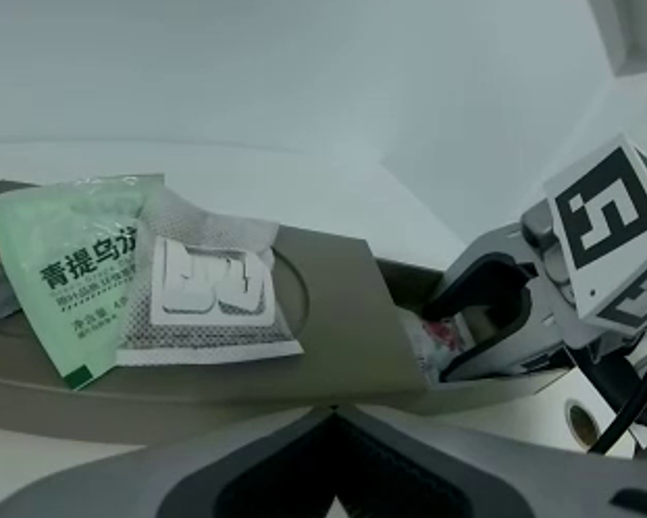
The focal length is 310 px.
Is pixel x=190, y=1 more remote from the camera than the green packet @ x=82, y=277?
Yes
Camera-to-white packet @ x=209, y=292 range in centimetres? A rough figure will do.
12
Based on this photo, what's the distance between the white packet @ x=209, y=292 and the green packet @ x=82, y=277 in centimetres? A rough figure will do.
6
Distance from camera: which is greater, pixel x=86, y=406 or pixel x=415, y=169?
pixel x=415, y=169
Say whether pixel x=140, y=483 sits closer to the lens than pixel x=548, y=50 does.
Yes
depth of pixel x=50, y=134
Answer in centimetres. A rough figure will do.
27
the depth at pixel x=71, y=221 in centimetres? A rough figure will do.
12
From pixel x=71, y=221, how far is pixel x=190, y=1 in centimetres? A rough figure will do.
29
